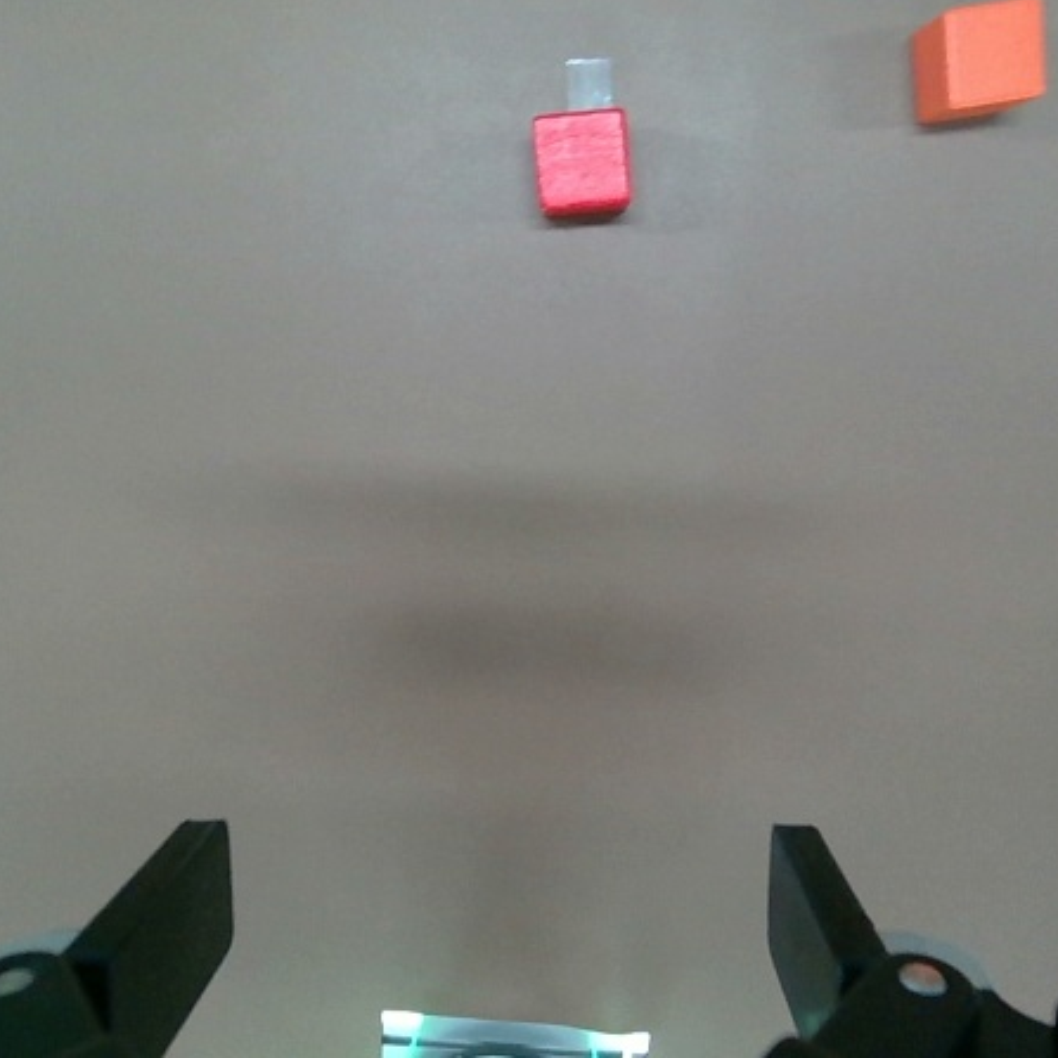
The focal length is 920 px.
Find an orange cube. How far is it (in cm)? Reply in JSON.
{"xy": [976, 62], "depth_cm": 47.9}
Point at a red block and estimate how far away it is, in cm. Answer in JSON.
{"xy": [578, 145], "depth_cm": 49.8}
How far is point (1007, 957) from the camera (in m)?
0.660
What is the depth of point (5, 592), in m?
0.609
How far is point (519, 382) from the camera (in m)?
0.571
